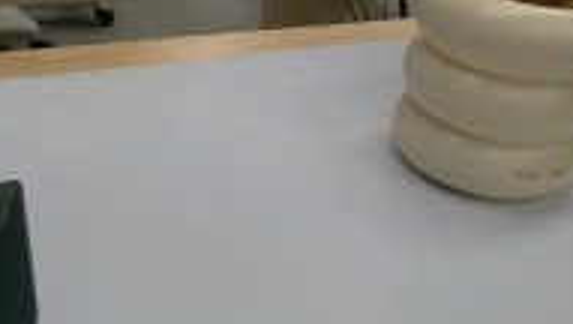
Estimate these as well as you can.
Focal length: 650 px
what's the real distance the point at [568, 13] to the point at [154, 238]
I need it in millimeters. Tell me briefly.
roughly 205 mm
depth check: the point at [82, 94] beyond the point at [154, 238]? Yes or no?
Yes.
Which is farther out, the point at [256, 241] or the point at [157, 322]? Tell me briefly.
The point at [256, 241] is farther.
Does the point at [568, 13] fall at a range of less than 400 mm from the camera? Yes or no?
Yes.
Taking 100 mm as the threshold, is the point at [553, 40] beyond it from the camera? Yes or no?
Yes.
